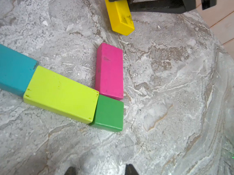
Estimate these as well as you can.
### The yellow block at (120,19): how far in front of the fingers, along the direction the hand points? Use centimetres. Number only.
12.2

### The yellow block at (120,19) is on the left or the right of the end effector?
right

